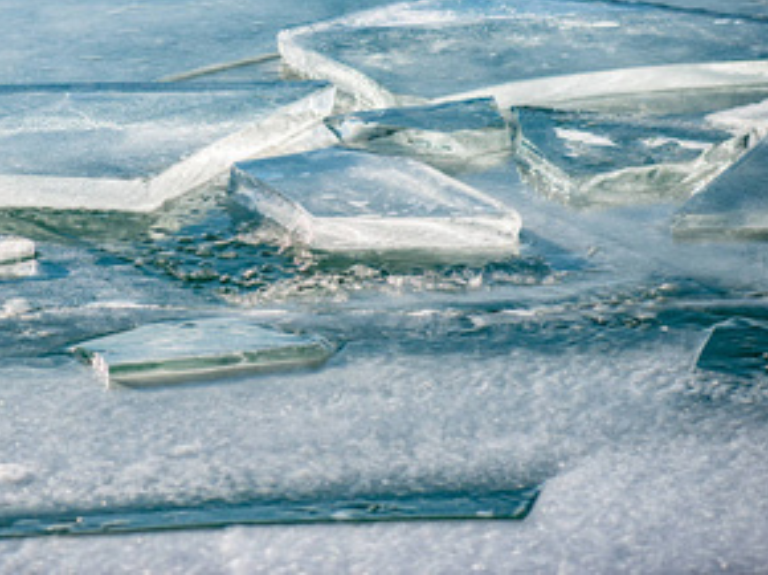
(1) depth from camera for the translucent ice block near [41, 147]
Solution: 359 cm
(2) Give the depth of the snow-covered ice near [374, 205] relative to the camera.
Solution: 334 cm
